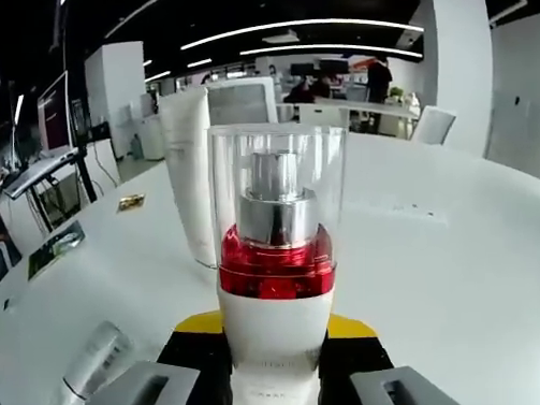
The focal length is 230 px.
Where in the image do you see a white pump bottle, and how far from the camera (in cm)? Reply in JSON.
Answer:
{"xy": [276, 264], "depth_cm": 6.4}

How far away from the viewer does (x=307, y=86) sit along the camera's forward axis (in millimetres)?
2179

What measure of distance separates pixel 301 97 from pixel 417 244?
2230 mm

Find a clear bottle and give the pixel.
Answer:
(90, 367)

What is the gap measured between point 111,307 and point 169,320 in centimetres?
8.2

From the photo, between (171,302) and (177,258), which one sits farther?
(177,258)

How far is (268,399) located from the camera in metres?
0.07

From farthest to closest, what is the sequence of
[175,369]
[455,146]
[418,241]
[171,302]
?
1. [455,146]
2. [418,241]
3. [171,302]
4. [175,369]

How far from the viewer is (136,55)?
3209mm

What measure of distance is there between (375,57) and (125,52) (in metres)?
5.14

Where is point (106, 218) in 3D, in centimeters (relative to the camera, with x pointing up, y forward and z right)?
(-2.9, 36.7, -32.5)

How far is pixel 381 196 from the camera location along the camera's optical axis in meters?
0.38

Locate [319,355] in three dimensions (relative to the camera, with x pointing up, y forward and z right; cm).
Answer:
(-6.0, 7.4, 1.9)

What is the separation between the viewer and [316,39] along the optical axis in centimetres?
394.7

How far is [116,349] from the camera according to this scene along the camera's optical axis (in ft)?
0.42

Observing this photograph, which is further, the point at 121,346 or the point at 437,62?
the point at 437,62

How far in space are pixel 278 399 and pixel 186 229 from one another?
0.15 metres

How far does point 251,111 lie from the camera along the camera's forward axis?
1.05 metres

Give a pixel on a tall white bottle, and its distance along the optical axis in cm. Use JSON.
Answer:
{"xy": [187, 190], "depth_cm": 16.6}

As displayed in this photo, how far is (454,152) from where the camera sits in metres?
0.65
